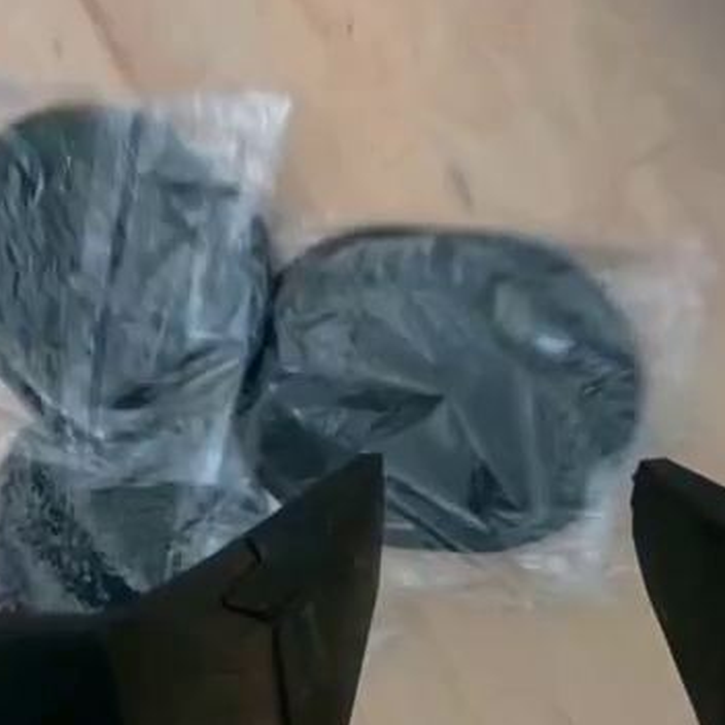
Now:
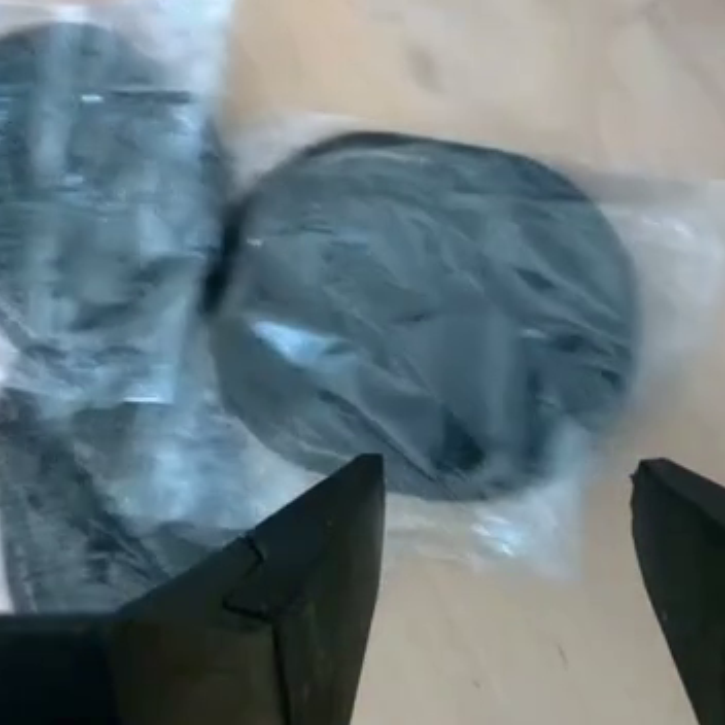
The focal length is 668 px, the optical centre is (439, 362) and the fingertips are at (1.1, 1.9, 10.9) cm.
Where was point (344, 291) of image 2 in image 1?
[376, 368]
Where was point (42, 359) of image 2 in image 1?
[70, 433]
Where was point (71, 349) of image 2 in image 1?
[102, 425]
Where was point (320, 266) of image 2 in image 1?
[355, 345]
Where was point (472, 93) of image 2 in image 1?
[499, 204]
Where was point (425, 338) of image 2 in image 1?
[452, 406]
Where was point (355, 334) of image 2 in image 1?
[386, 406]
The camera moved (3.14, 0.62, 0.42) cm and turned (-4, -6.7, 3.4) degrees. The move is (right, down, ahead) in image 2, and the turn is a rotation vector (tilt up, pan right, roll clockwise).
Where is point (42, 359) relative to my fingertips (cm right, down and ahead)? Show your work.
Same point in image 1: (70, 433)
Lens distortion: small
Without the rotation = (70, 433) rotated by (4, 6.7, -3.4) degrees = (171, 402)
Disparity in x = 171 − 42 = 129 px
Pixels from centre = 171 − 439 = -268 px
Depth = (focal length × move right − pixels from centre × move ahead) ÷ disparity = (668 × 3.14 − (-268) × 0.42) ÷ 129 = (2097.52 − (-112.56)) ÷ 129 = 2210.08 ÷ 129 = 17.1 cm
Right of the camera = (x − centre x) × depth ÷ focal length = (42 − 439) × 17.1 ÷ 668 = -10.2 cm
Down from the camera = (y − centre y) × depth ÷ focal length = (359 − 362) × 17.1 ÷ 668 = -0.1 cm
From the fingertips = (right, down, depth) − fingertips = (-10.2, -0.1, 17.1) − (1.1, 1.9, 10.9) = (-11.3, -2.0, 6.2) cm
Between the fingers? no
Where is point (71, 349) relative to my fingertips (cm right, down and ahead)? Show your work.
Same point in image 1: (102, 425)
Lens distortion: small
Without the rotation = (102, 425) rotated by (4, 6.7, -3.4) degrees = (199, 393)
Disparity in x = 199 − 71 = 128 px
Pixels from centre = 199 − 439 = -240 px
Depth = (focal length × move right − pixels from centre × move ahead) ÷ disparity = (668 × 3.14 − (-240) × 0.42) ÷ 128 = (2097.52 − (-100.8)) ÷ 128 = 2198.32 ÷ 128 = 17.2 cm
Right of the camera = (x − centre x) × depth ÷ focal length = (71 − 439) × 17.2 ÷ 668 = -9.5 cm
Down from the camera = (y − centre y) × depth ÷ focal length = (349 − 362) × 17.2 ÷ 668 = -0.3 cm
From the fingertips = (right, down, depth) − fingertips = (-9.5, -0.3, 17.2) − (1.1, 1.9, 10.9) = (-10.6, -2.2, 6.3) cm
Between the fingers? no
